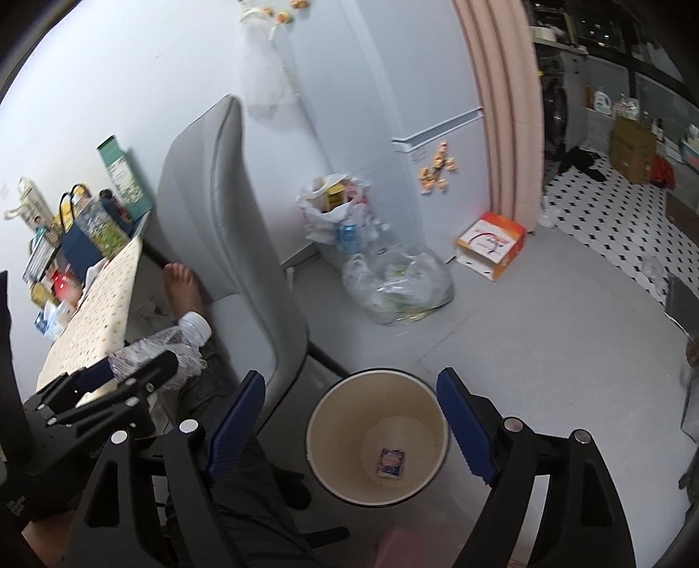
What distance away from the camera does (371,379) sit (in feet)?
1.558

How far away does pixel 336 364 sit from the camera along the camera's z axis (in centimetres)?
75.5

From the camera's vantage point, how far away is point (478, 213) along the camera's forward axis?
1012 millimetres

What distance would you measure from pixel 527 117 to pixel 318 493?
1.417 meters

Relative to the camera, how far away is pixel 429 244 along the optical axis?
37.04 inches

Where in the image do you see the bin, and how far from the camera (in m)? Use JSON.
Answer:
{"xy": [377, 437], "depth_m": 0.587}

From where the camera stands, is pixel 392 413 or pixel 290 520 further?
pixel 392 413

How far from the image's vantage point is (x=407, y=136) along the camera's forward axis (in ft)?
2.098

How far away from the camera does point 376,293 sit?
0.901 metres

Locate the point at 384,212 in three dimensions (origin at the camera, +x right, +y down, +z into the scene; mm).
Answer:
(140, -347, 1020)

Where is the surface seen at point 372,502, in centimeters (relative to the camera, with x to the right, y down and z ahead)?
(3.5, 30.7, 32.0)

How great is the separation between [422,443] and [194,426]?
1.953 ft

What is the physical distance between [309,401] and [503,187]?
1147 mm

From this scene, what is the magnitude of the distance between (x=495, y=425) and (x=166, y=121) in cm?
118.0

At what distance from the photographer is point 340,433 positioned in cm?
52.1

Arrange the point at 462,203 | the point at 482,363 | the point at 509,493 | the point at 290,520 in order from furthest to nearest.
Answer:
1. the point at 462,203
2. the point at 482,363
3. the point at 290,520
4. the point at 509,493

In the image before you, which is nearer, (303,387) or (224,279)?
(224,279)

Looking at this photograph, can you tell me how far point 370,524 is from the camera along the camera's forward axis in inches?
22.82
